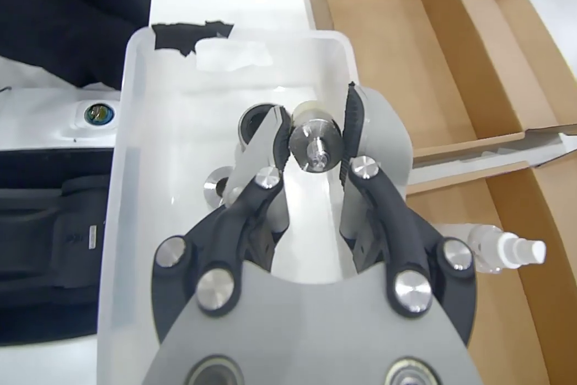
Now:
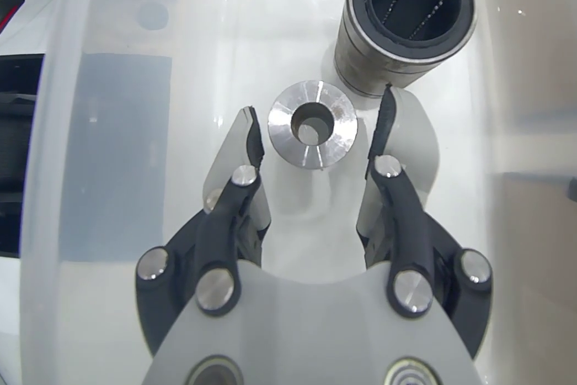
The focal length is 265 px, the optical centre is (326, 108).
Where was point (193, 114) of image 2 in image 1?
[155, 191]
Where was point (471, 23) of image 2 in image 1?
[291, 136]
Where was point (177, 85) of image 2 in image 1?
[145, 175]
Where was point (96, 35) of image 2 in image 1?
[129, 160]
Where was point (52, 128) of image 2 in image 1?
[116, 199]
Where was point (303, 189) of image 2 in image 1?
hidden
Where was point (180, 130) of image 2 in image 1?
[146, 202]
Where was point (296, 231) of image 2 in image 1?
hidden
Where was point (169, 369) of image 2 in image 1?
on the gripper
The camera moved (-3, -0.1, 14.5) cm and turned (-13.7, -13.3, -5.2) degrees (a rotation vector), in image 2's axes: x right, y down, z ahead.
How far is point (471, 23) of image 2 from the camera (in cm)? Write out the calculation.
In image 1: (291, 136)
Lens distortion: small
Without the rotation = (291, 136) rotated by (13.7, 13.3, 5.2) degrees = (354, 72)
Disparity in x = 354 - 471 = -117 px
Pixels from centre = 354 - 326 = 28 px
Depth = (focal length * move right - pixels from centre * move ahead) / disparity = (265 * (-3) - 28 * 14.5) / (-117) = (-795 - 406) / (-117) = -1201 / (-117) = 10.3 cm
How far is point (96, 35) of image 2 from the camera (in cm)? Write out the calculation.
In image 1: (129, 160)
Lens distortion: too large to triangulate
Depth ≈ 7.5 cm
